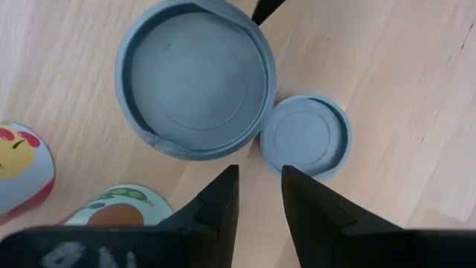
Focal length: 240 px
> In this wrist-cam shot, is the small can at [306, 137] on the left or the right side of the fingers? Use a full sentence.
For alignment with the small can at [306, 137], the direction of travel is right.
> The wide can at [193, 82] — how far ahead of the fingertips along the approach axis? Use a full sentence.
Measured along the approach axis, the fingertips are short of the wide can at [193, 82] by 1.0 centimetres.
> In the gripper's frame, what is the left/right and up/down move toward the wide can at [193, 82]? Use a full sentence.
The in-plane displacement from the gripper axis to the wide can at [193, 82] amounts to 3.0 centimetres left and 4.0 centimetres up.
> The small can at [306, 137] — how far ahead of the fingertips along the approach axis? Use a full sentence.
In the pointing direction, the distance still to close between the jaws and the small can at [306, 137] is 7.0 centimetres.
